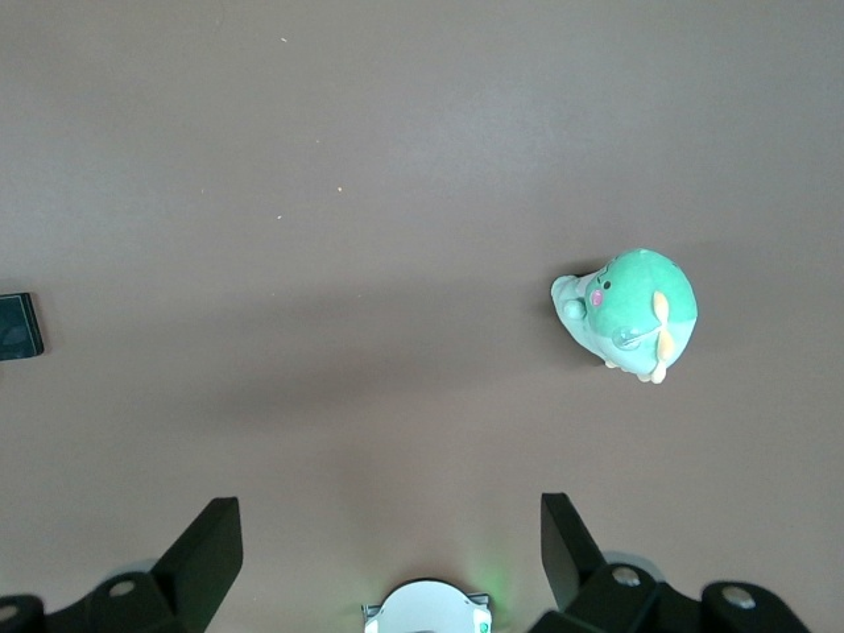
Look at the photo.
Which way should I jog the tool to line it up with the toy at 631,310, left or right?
Right!
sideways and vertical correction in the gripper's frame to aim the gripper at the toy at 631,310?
206 mm right / 31 mm up.
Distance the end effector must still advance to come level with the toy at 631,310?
316 mm forward.
